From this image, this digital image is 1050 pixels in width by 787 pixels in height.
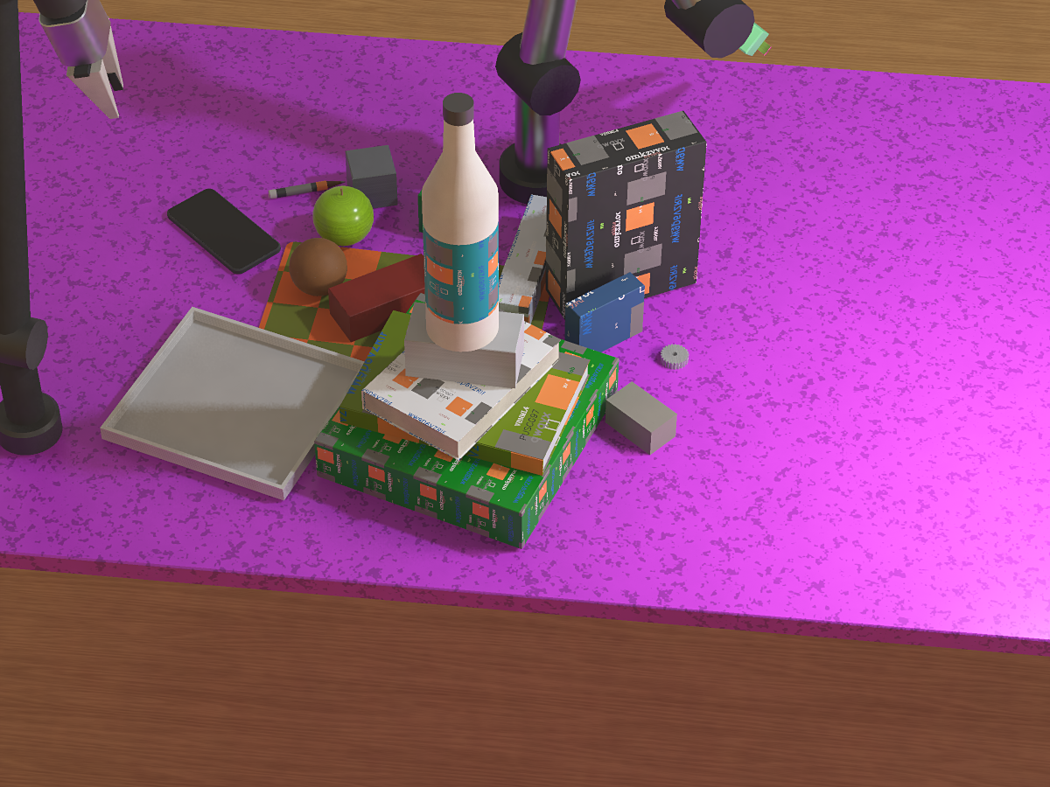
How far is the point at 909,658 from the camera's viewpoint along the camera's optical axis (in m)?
3.54

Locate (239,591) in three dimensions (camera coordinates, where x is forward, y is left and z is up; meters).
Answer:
(3.614, 0.408, -0.283)

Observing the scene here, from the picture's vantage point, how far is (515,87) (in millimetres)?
2924

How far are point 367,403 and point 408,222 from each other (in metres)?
0.40

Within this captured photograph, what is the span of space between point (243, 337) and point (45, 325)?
27.2 cm

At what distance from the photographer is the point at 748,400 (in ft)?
9.21

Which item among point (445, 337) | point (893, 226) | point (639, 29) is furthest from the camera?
point (639, 29)

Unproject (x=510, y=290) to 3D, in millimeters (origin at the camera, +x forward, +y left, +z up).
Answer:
(2867, 16, 116)

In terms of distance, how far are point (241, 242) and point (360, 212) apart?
150 mm

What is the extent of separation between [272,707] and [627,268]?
0.95 metres

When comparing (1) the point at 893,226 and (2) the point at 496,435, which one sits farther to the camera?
(1) the point at 893,226

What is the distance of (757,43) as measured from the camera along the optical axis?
9.679 ft

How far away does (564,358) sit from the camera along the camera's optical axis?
2732mm

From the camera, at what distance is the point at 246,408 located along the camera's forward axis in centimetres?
278.6

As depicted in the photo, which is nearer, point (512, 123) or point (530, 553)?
point (530, 553)

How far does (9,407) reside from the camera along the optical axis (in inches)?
106.76

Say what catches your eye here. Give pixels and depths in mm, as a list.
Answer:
- marker (302, 189): 3034 mm
- gear (674, 357): 2839 mm

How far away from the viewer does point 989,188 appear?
3.06 metres
